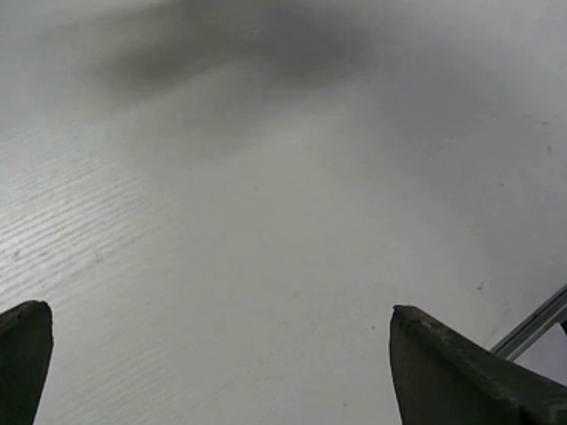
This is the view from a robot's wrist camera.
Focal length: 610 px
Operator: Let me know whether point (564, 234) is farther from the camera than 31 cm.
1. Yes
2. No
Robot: 1
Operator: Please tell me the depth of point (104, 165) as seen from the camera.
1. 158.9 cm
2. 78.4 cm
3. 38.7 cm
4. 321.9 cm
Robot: 3
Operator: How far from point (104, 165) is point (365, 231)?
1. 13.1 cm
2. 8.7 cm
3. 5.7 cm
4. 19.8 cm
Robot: 4
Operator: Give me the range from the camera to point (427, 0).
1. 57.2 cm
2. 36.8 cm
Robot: 1
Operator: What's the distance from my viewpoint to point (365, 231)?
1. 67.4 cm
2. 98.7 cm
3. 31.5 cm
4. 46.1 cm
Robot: 4
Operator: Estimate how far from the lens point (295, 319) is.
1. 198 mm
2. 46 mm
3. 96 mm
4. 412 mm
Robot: 4
